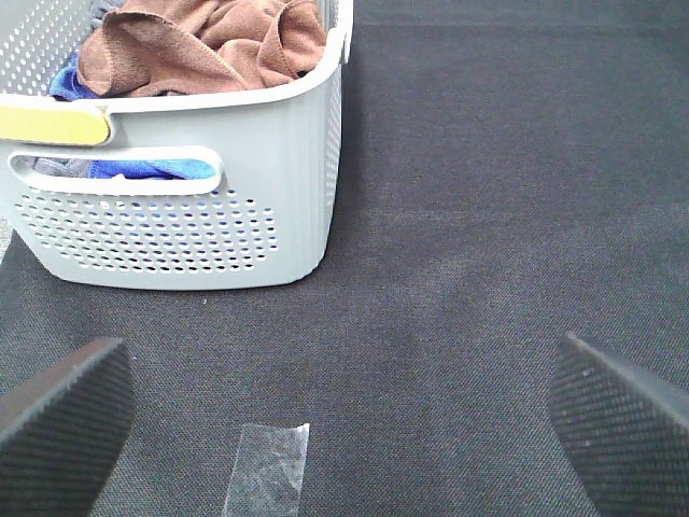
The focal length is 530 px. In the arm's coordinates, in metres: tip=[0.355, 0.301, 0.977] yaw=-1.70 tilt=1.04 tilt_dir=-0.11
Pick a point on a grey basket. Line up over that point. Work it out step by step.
Grey basket: pixel (195, 215)
Spot straight below the gripper: below the picture
Gap right in the picture ≈ -0.095 m
Gap up in the picture ≈ 0.175 m
Picture right, in the arm's axes = (cos(yaw), sin(yaw)) = (cos(-1.70), sin(-1.70)) = (-0.129, -0.992)
Picture up, in the arm's axes = (-sin(yaw), cos(yaw)) = (0.992, -0.129)
Move = gap right × picture right + gap up × picture up = -0.095 × (-0.129, -0.992) + 0.175 × (0.992, -0.129) = (0.186, 0.072) m
Target = tip + move = (0.355, 0.301) + (0.186, 0.072) = (0.541, 0.373) m
Length of the move = √(0.186² + 0.072²) = 0.199 m
Lined up before the move (within 0.02 m)? 0.199 ≥ 0.02, so no
